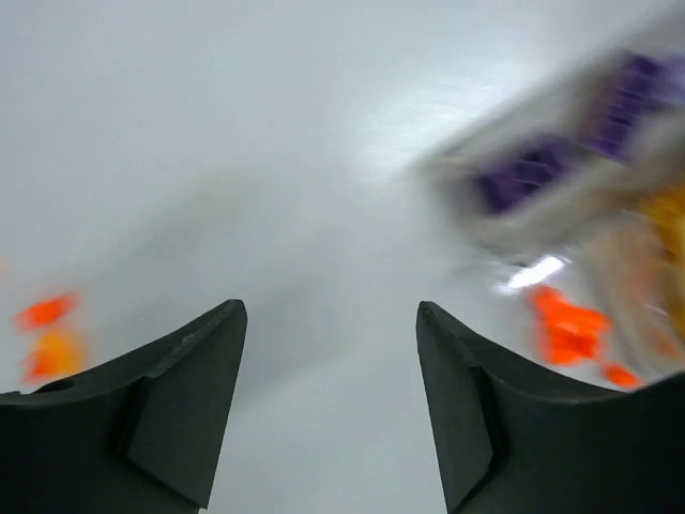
The depth of the spot at pixel (x=474, y=225) is 29 cm.
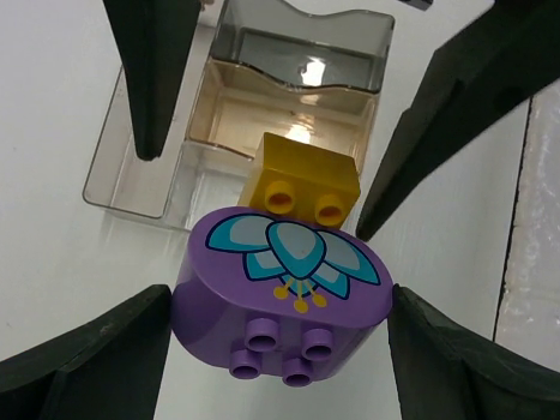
The depth of the spot at pixel (x=65, y=286) is 46 cm.
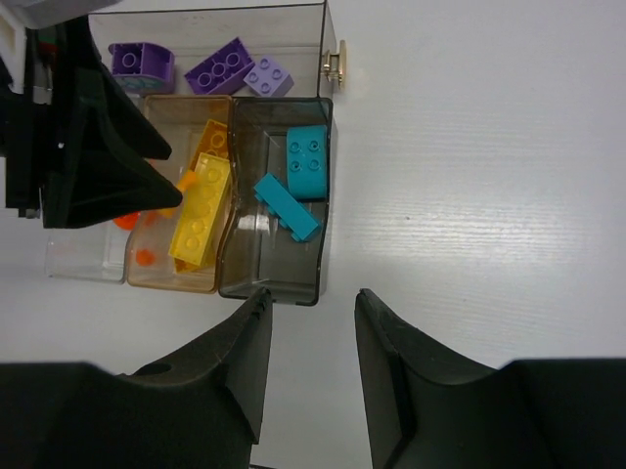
The depth of the spot at pixel (x=553, y=100) is 32 cm.
